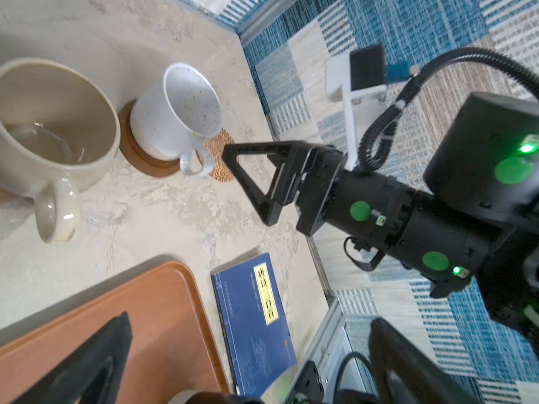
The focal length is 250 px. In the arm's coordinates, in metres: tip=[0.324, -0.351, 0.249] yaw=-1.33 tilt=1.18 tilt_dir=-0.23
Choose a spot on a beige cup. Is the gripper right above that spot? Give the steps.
Beige cup: pixel (39, 124)
Going straight down, the gripper lands at: (59, 337)
Error right in the picture ≈ -0.076 m
Error up in the picture ≈ 0.175 m
Picture right, in the arm's axes = (cos(yaw), sin(yaw)) = (cos(-1.33), sin(-1.33)) = (0.238, -0.971)
Picture up, in the arm's axes = (-sin(yaw), cos(yaw)) = (0.971, 0.238)
Move = error right × picture right + error up × picture up = -0.076 × (0.238, -0.971) + 0.175 × (0.971, 0.238) = (0.152, 0.115) m
Target = tip + move = (0.324, -0.351) + (0.152, 0.115) = (0.476, -0.236) m
Distance to move = √(0.152² + 0.115²) = 0.191 m
Lined up (within 0.02 m)? 0.191 ≥ 0.02, so no
